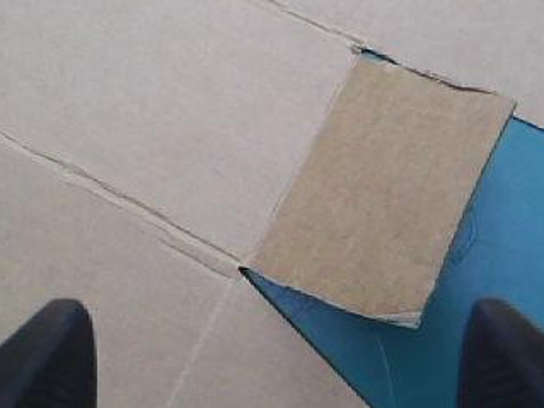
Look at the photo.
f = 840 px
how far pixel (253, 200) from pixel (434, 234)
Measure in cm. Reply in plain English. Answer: A string stretched from pixel (253, 200) to pixel (434, 234) would measure 8.9 cm.
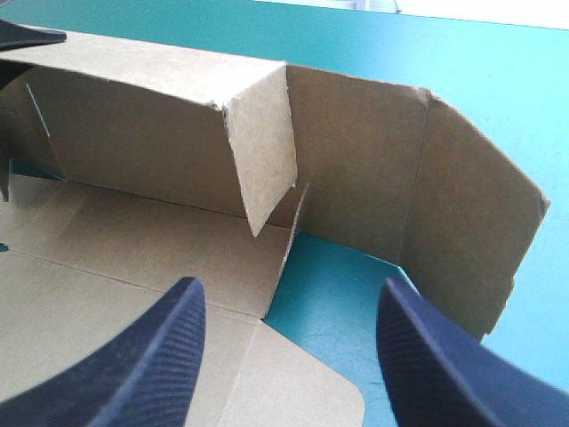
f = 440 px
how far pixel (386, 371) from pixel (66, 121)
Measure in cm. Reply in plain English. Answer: A string stretched from pixel (386, 371) to pixel (66, 121) would measure 41.5 cm.
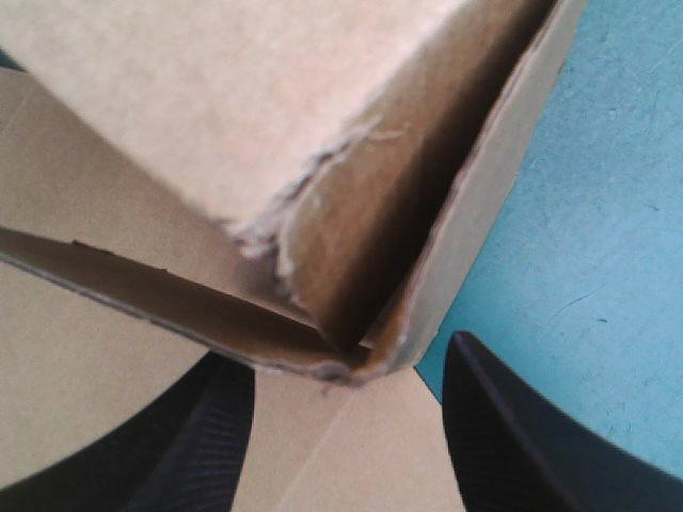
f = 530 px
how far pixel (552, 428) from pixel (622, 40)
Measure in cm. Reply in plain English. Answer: A string stretched from pixel (552, 428) to pixel (622, 40) would measure 23.6 cm.
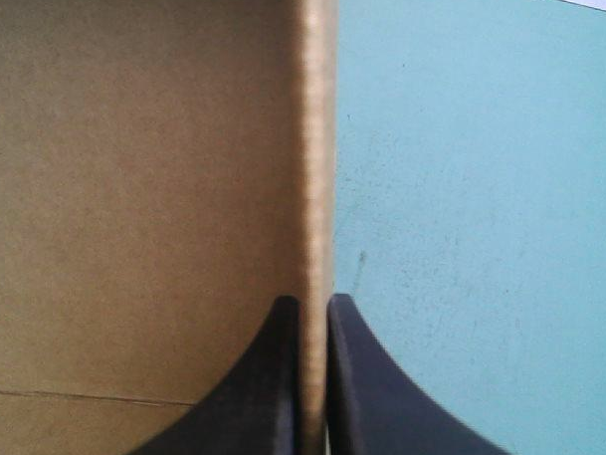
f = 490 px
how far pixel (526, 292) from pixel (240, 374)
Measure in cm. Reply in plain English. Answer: A string stretched from pixel (526, 292) to pixel (240, 374) would measure 42.7 cm.
